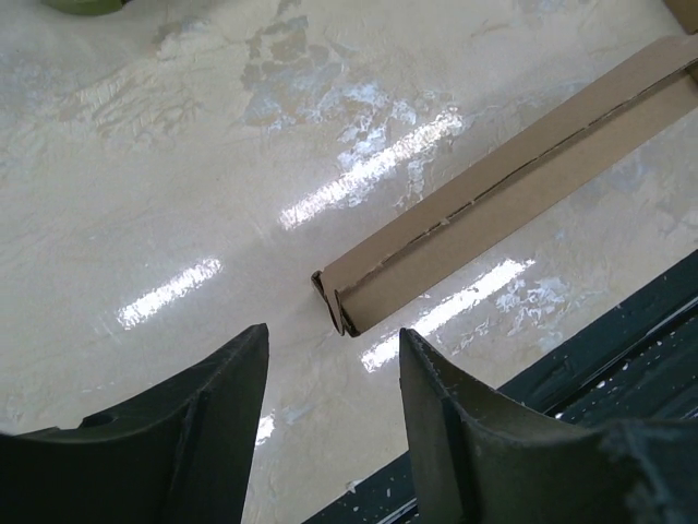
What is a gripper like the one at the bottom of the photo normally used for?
Grasping and picking up objects.

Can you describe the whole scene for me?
Two dark gripper fingers reach in from the bottom over a glossy, pale, worn surface with bright light reflections. A long, narrow piece of folded brown cardboard runs diagonally toward the upper right, where part of another brown item shows in the corner. Part of a green object is at the top left, and a dark ridged strip crosses the lower right.

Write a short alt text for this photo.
A dark two-fingered gripper above a shiny, scuffed surface with a long brown cardboard piece lying on it.

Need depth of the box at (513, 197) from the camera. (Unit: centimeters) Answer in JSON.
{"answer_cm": 18.2}

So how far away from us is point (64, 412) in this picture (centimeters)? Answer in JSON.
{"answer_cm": 28.9}

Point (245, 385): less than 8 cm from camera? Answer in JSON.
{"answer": false}

